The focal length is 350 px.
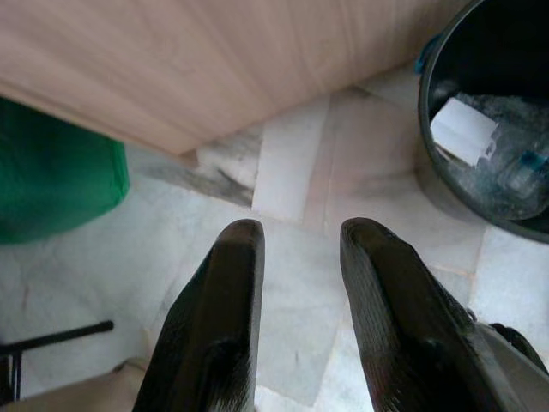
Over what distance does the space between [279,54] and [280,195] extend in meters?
0.315

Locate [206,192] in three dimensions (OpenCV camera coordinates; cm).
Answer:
(-14.8, -2.4, 74.4)

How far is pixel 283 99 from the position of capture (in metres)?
0.566

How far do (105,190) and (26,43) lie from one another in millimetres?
534

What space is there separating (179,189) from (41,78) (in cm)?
44.0

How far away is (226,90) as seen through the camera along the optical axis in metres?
0.474

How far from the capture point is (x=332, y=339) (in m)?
0.640

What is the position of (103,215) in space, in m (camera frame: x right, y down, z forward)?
(-0.413, 0.029, 0.834)

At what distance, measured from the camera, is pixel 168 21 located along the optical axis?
0.315m

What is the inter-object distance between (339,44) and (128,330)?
0.735 m

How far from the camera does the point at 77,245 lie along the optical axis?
2.775 feet

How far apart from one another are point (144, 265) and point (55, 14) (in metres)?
0.608

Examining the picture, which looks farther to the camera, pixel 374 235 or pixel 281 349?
pixel 281 349

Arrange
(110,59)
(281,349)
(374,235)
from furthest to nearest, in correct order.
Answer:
(281,349) → (110,59) → (374,235)

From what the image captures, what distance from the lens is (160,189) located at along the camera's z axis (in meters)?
0.784

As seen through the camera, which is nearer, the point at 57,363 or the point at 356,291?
the point at 356,291

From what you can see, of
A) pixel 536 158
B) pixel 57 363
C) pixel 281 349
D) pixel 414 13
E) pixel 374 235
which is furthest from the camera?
pixel 57 363

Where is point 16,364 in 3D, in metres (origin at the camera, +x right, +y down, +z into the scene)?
(-0.642, 0.399, 0.866)

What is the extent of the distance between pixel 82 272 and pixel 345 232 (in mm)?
900

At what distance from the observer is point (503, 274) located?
0.574 meters

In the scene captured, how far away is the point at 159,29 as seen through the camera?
12.72 inches

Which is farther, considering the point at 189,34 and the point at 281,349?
the point at 281,349

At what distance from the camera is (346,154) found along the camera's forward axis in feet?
2.191
